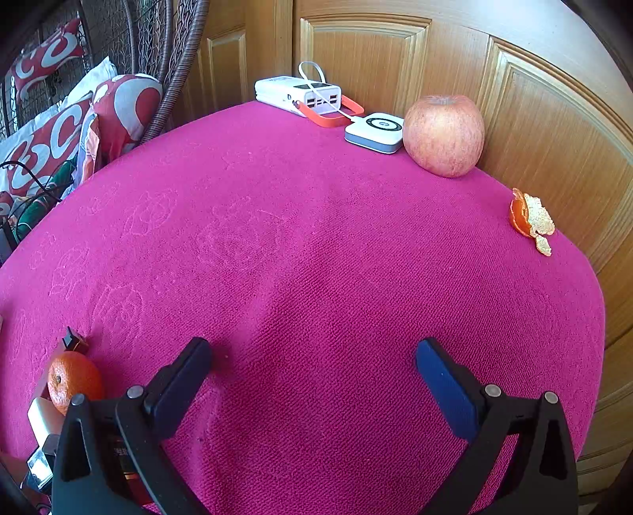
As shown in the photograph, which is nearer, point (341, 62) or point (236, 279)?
point (236, 279)

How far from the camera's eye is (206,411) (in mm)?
92

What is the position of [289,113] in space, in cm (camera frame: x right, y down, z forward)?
(-3.5, -22.3, 29.9)

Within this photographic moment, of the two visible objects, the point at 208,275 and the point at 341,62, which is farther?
the point at 341,62

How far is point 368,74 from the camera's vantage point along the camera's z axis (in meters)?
0.26

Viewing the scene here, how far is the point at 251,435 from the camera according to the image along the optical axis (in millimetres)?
87

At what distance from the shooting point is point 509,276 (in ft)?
0.44

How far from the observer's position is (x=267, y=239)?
15.4 centimetres

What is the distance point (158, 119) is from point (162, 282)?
0.32 meters

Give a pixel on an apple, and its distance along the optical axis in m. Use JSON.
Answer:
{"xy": [443, 135], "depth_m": 0.163}

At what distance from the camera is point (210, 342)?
11.4cm

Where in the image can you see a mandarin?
(73,378)

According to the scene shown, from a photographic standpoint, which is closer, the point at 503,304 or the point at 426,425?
the point at 426,425

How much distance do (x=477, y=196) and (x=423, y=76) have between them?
173 millimetres

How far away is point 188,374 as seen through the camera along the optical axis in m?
0.08

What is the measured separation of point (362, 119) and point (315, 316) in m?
0.24

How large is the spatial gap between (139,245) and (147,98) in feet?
0.98

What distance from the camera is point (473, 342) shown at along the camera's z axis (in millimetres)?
111

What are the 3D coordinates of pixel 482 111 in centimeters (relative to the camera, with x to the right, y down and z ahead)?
(19.3, -17.9, 18.4)
